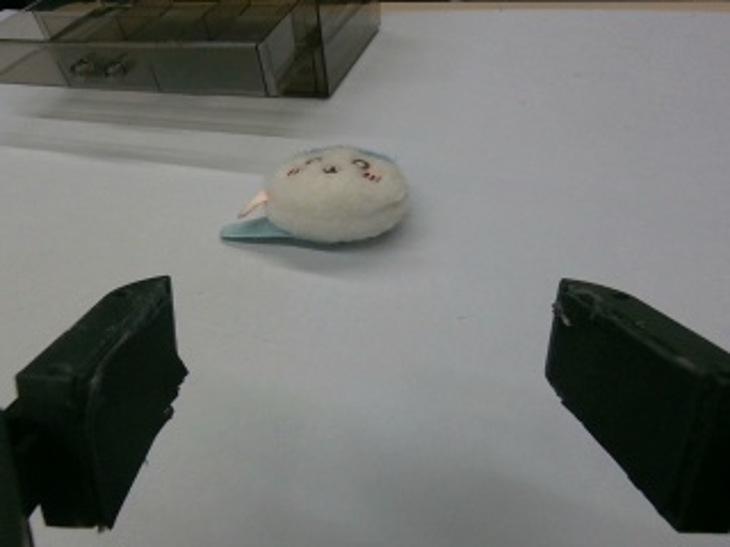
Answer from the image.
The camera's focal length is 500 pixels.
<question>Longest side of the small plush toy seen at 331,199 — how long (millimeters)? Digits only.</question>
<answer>67</answer>
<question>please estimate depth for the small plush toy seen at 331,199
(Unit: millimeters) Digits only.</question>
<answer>204</answer>
